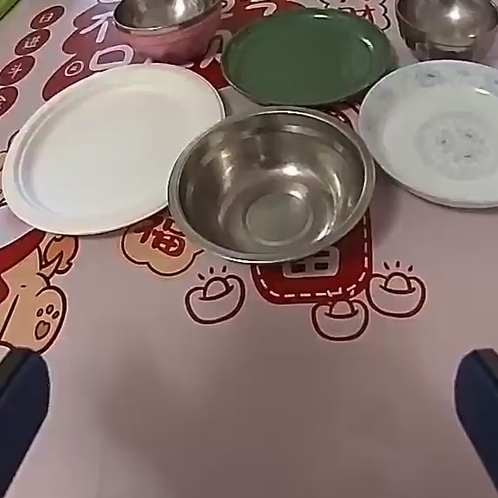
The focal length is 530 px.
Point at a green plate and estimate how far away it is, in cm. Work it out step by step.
Pixel: (300, 59)
Endpoints: (222, 57), (394, 57)
Span in pixels = 394 - 222 = 172 px
True span ~ 18.1 cm
Distance = focal length * true span / span in pixels = 530 * 18.1 / 172 = 55.8 cm
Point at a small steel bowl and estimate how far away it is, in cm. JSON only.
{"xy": [444, 23], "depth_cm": 51.5}
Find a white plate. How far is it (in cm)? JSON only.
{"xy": [88, 164], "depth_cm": 50.0}
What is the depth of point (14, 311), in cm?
40.4
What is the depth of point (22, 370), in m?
0.101
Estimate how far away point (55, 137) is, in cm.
53.2
